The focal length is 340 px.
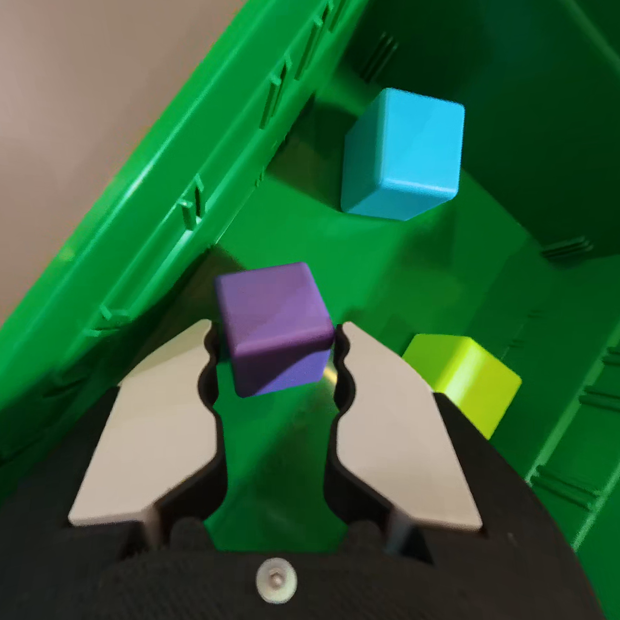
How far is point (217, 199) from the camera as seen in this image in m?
0.128

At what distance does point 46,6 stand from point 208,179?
13.6 cm

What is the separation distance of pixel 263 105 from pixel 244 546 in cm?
20.4

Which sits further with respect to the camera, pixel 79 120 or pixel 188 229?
pixel 79 120

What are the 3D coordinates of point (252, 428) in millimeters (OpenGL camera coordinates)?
(-31, -65, -177)

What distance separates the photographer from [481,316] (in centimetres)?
22.4

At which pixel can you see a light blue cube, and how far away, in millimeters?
(400, 152), 160 millimeters

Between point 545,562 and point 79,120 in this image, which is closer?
point 545,562

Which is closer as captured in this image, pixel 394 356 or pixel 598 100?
pixel 394 356

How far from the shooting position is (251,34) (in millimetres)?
84

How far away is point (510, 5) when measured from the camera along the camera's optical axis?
0.499 feet

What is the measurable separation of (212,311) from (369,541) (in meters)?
0.137

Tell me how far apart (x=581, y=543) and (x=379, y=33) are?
243mm

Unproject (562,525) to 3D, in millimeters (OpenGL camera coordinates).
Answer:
(108, -94, -149)

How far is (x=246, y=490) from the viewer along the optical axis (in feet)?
0.572

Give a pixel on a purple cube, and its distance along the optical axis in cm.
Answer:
(267, 316), 12.2 cm

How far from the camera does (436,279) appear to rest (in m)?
0.214

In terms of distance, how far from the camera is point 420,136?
16.3 centimetres

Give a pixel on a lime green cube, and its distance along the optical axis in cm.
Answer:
(461, 377), 16.5 cm

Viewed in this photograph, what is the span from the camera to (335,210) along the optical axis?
195 millimetres

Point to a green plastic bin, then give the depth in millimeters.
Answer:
(179, 201), 100 millimeters
